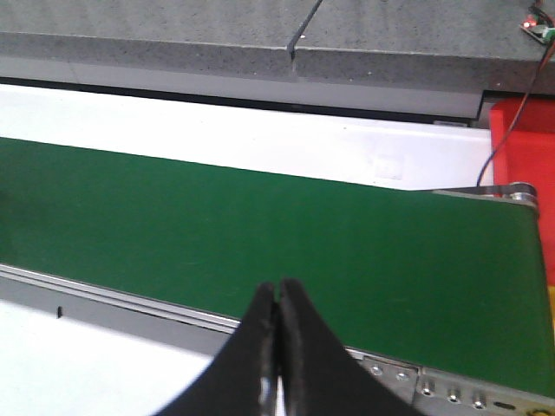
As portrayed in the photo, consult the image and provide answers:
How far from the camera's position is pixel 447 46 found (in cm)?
46.8

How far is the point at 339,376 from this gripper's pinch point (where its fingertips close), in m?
0.05

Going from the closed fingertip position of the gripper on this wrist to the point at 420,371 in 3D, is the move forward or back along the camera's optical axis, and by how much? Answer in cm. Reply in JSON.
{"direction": "forward", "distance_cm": 13.7}

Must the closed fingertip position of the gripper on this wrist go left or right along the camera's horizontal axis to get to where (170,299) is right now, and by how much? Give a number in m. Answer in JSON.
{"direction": "left", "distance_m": 0.078}

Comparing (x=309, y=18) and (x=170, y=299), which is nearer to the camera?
(x=170, y=299)

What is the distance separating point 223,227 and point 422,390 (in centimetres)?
18.5

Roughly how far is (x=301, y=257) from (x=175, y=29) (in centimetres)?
40.3

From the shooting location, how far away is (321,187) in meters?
0.37

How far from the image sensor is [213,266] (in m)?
0.32

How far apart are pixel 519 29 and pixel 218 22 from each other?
36.4 cm

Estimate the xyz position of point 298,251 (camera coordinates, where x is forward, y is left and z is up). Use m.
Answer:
(0.325, -0.018, -0.041)

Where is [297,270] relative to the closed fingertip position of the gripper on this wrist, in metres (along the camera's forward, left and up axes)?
(0.197, -0.014, -0.022)

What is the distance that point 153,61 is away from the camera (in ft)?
1.92

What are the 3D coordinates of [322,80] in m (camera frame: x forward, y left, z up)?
(0.529, -0.058, 0.146)

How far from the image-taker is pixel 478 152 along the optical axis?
0.48 m

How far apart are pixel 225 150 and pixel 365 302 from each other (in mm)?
308

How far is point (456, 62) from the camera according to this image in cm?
45.7

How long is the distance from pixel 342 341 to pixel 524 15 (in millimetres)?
458

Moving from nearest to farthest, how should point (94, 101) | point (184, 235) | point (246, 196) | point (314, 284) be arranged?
1. point (314, 284)
2. point (184, 235)
3. point (246, 196)
4. point (94, 101)

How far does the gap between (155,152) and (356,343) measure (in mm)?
377

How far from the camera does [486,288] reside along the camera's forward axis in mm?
287

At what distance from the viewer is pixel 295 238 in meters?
0.34

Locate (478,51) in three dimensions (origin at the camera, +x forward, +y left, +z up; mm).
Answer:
(454, -214, 154)

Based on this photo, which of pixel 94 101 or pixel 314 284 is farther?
pixel 94 101

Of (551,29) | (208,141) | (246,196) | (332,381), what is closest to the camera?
(332,381)

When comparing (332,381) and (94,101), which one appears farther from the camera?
(94,101)

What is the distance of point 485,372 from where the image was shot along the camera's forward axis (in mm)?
249
